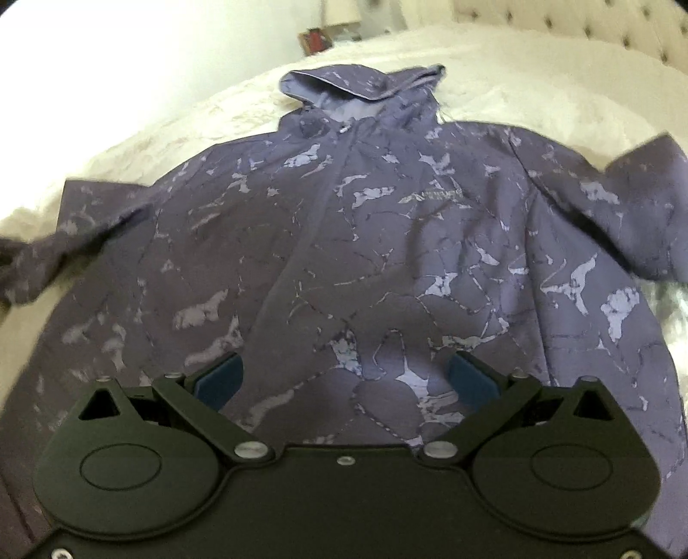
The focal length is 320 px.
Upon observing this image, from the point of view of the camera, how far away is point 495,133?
262 millimetres

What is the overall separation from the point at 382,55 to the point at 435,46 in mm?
163

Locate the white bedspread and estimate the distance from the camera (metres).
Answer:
[538, 86], 0.406 metres

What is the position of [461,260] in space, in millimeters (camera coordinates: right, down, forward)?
(62, -14, 171)

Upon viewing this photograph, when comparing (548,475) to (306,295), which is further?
(306,295)

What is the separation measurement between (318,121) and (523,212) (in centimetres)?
26.1

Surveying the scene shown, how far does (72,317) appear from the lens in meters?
0.187

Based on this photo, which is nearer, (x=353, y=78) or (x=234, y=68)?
(x=353, y=78)

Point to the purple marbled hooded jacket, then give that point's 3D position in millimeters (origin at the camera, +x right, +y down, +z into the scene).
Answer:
[366,241], at (11, -28, 202)

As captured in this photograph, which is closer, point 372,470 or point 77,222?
point 372,470

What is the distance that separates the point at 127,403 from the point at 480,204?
216 millimetres

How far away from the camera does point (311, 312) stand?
168 mm

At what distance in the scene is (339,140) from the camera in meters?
0.314

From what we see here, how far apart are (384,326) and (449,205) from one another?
10.8 cm

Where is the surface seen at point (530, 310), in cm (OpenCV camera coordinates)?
(8.5, 1.2, 13.4)

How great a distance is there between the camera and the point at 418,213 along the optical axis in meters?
0.211

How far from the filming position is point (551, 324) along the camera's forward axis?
0.124 m

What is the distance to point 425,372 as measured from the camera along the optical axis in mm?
128

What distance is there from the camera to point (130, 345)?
0.164 m
